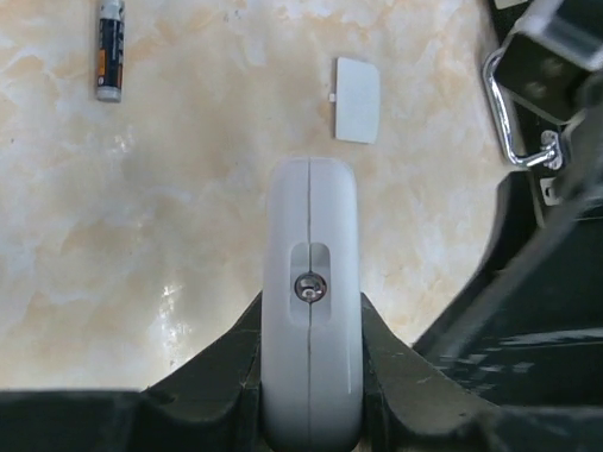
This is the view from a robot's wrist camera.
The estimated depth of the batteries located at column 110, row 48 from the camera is 21.7 cm.
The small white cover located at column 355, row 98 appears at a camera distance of 31.8 cm.
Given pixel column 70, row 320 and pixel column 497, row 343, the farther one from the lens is pixel column 70, row 320.
